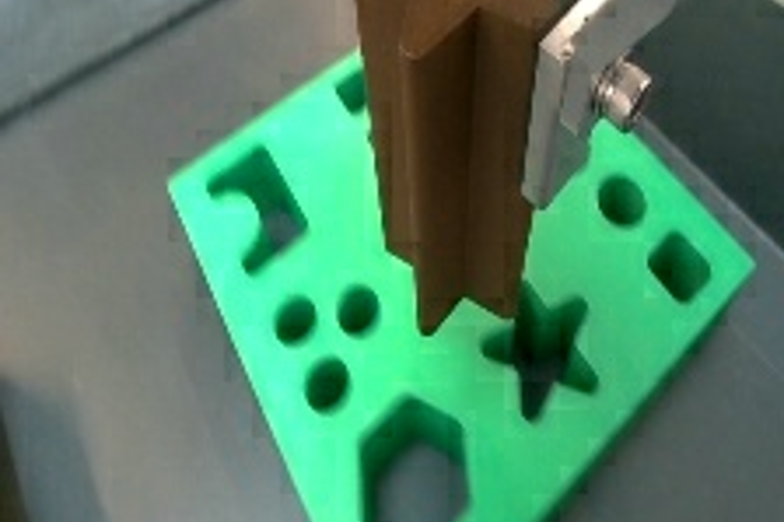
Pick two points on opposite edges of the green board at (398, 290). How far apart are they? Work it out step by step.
Actual size ≈ 23.3 cm
Opposite edges: (238, 130), (582, 474)
Size in the image = √((582 − 238)² + (474 − 130)²) = 486 px
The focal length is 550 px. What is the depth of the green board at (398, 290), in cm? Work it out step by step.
Depth = focal length × actual size / size in the image = 550 × 23.3 / 486 = 26.4 cm
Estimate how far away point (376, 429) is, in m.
0.248
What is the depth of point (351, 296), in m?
0.278
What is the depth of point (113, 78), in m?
0.415
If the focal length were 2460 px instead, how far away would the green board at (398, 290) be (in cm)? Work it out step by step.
Depth = focal length × actual size / size in the image = 2460 × 23.3 / 486 = 117.9 cm
